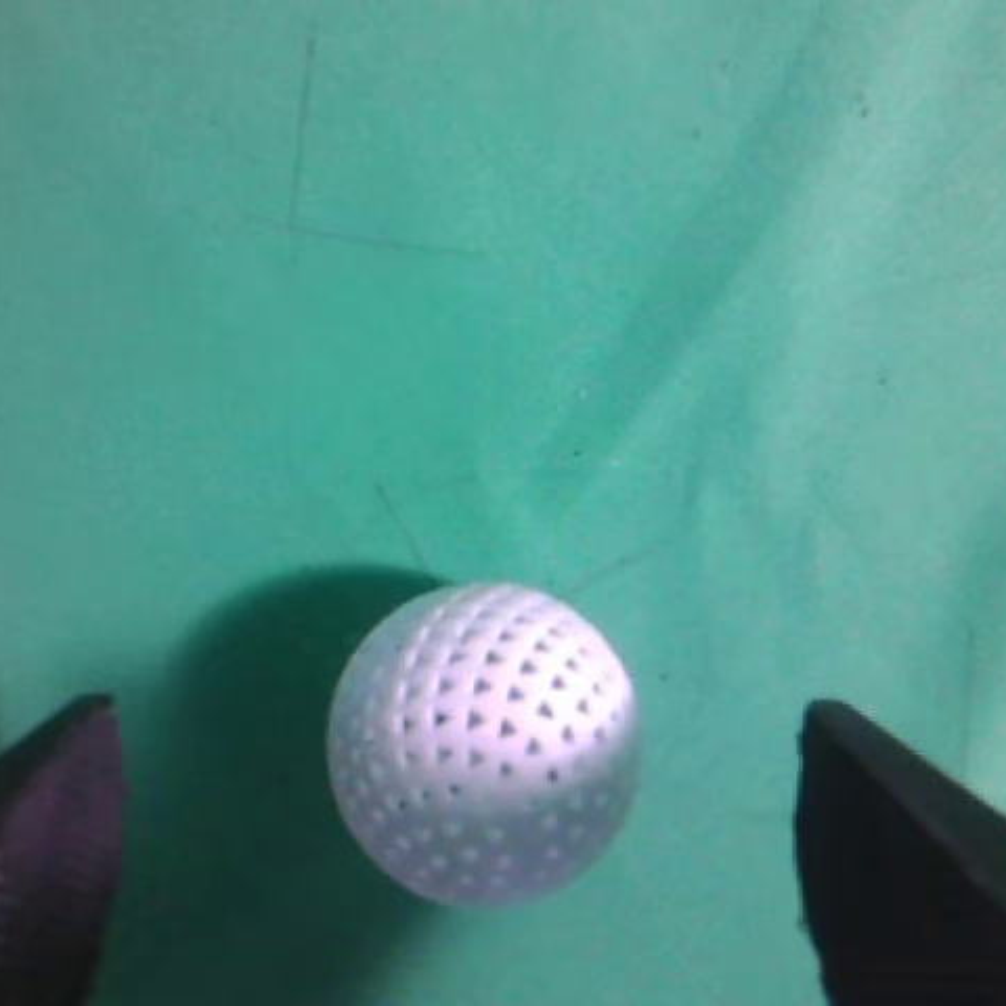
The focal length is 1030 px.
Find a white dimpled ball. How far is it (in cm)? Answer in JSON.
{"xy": [487, 742], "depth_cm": 11.6}
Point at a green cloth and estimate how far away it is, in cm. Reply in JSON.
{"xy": [418, 254], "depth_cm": 15.3}
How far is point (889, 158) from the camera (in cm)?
15.0
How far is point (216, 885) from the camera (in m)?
0.160
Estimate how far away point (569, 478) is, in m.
0.152
